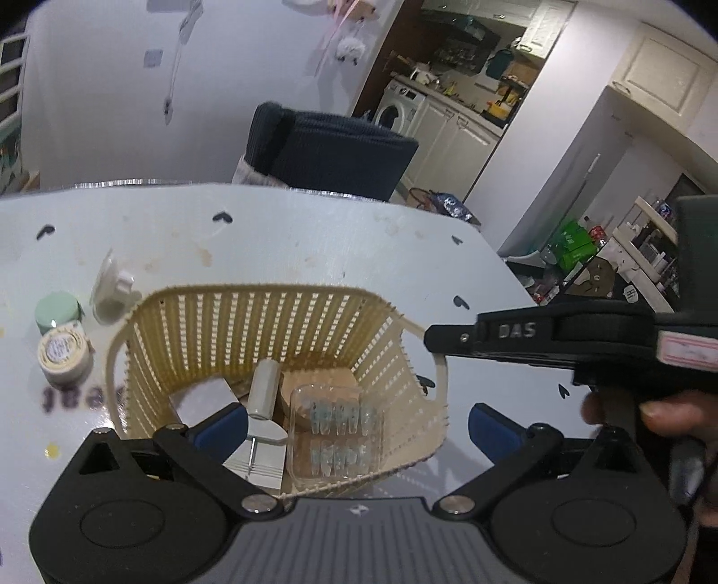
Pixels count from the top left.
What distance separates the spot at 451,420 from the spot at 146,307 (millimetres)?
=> 293
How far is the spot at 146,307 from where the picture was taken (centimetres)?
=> 17.9
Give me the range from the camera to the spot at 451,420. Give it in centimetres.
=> 32.8
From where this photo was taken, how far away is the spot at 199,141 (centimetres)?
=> 86.0
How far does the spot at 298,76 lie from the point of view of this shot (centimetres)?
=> 81.1
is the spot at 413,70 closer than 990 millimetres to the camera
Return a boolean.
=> false
